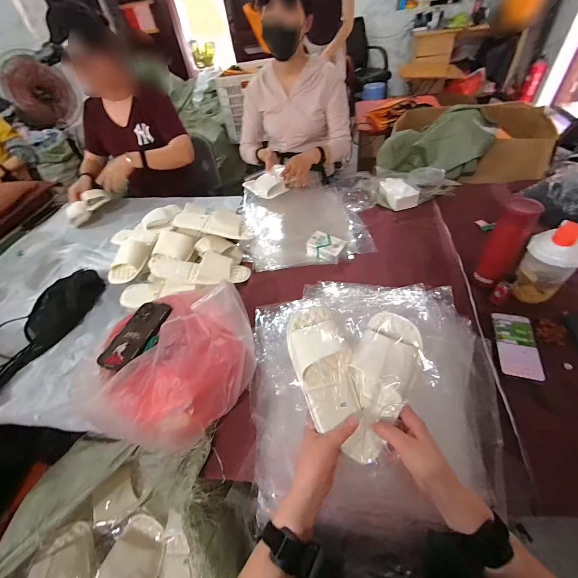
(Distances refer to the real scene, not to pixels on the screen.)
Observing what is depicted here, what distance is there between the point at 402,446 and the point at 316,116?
123.2 centimetres

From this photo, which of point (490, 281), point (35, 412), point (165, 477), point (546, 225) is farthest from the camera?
point (546, 225)

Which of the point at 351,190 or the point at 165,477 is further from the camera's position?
the point at 351,190

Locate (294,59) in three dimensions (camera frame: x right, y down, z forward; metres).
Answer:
(0.021, -0.875, 1.067)

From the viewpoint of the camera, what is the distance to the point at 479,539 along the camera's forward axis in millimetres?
349

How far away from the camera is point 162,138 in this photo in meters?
1.301

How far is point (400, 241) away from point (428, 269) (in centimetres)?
16.0

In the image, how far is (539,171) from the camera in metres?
1.406

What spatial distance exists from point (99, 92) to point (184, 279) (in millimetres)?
1068

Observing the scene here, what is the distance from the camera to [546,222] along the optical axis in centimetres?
89.2

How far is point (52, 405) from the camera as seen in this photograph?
63.5cm

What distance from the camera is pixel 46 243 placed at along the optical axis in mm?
1150

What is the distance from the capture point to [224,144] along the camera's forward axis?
2.171 metres

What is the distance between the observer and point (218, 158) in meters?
2.133

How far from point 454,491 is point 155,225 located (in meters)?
1.002

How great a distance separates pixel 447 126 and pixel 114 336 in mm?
1725

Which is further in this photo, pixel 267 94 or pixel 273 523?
pixel 267 94

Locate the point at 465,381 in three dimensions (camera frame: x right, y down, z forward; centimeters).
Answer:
(34.4, 18.0, 54.5)

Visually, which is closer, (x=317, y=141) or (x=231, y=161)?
(x=317, y=141)

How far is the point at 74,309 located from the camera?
784 millimetres

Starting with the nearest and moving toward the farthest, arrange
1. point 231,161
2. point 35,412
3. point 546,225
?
1. point 35,412
2. point 546,225
3. point 231,161

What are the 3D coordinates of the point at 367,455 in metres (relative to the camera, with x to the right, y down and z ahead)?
(0.121, 0.256, 0.429)

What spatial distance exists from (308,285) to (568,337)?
598 millimetres
